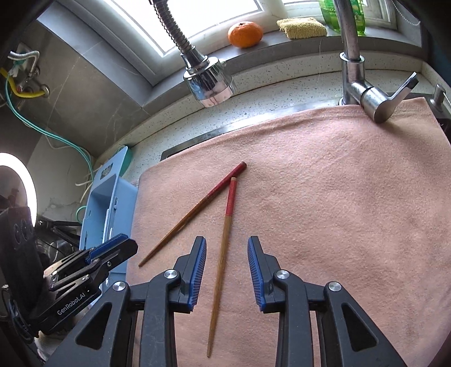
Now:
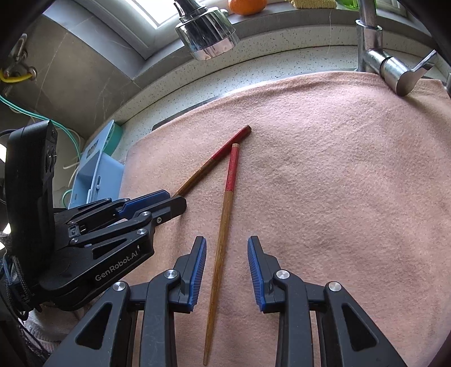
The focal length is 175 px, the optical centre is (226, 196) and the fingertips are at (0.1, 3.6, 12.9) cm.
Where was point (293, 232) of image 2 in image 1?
[276, 247]
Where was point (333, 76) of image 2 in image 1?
[316, 112]
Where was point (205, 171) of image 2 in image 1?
[209, 199]
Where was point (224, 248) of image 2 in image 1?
[224, 259]
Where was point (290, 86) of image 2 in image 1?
[279, 125]
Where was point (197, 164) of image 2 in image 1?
[203, 192]
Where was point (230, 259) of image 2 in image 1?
[229, 267]
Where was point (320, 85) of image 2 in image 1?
[305, 123]
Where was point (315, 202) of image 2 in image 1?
[293, 224]
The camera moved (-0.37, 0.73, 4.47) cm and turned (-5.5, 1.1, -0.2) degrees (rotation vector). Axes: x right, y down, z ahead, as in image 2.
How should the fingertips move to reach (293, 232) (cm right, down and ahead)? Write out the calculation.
Match in image 1: (276, 247)
Lens distortion: small
Corrected for the turn = (276, 247) rotated by (5.5, -1.1, 0.2) degrees = (271, 229)
Shift in x = 271 - 293 = -22 px
Pixels from centre = 271 - 226 = 45 px
Depth = (focal length * move right - pixels from centre * move ahead) / shift = (175 * (-0.37) - 45 * 4.47) / (-22) = (-64.75 - 201.15) / (-22) = -265.9 / (-22) = 12.1 cm
Right of the camera: about 4.9 cm
Down from the camera: about 2.7 cm
From the fingertips = (right, down, depth) - fingertips = (4.9, 2.7, 12.1) - (0.1, 3.6, 12.9) = (4.8, -0.9, -0.8) cm
Between the fingers? maybe
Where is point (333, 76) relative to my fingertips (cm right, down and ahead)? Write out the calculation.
Match in image 1: (316, 112)
Lens distortion: too large to triangulate
Depth by eye: about 12.9 cm
Right of the camera: about 11.6 cm
Down from the camera: about -13.1 cm
From the fingertips = (right, down, depth) - fingertips = (11.6, -13.1, 12.9) - (0.1, 3.6, 12.9) = (11.5, -16.7, 0.0) cm
Between the fingers? no
